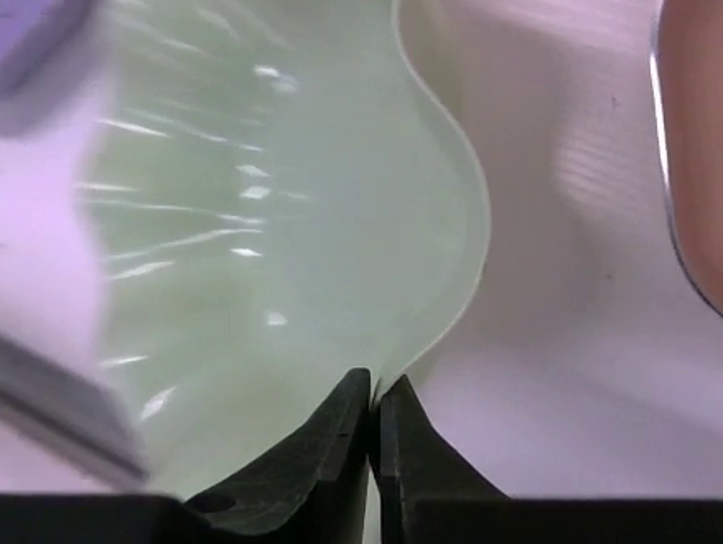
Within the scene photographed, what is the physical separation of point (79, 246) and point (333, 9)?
17.5cm

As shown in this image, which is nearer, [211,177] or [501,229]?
[501,229]

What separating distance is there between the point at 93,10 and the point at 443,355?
23.1 cm

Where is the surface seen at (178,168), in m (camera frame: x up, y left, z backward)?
(0.044, 0.078, -0.283)

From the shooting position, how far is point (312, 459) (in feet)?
0.299

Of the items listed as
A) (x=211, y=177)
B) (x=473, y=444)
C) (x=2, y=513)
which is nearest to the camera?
(x=2, y=513)

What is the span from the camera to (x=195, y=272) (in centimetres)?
28.0

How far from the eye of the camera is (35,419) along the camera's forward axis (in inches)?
13.89

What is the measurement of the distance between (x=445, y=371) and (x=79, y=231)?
0.640 ft

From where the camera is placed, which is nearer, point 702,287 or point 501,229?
point 702,287

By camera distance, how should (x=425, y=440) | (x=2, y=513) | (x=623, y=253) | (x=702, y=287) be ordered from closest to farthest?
(x=2, y=513) → (x=425, y=440) → (x=702, y=287) → (x=623, y=253)

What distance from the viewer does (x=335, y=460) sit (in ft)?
0.296

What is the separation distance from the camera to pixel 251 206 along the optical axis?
0.274 m

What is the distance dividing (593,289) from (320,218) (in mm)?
109

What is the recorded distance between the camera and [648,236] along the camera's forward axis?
8.81 inches

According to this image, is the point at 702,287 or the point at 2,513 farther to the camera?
the point at 702,287

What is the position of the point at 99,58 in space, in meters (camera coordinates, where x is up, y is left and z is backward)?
(0.100, 0.123, -0.315)

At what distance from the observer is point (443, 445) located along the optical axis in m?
0.097

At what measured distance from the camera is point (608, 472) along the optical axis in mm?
233

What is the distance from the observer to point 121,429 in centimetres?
32.6

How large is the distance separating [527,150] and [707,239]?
7.0 cm

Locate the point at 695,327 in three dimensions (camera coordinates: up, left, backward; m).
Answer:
(-0.019, -0.118, -0.219)

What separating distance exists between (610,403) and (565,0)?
147mm
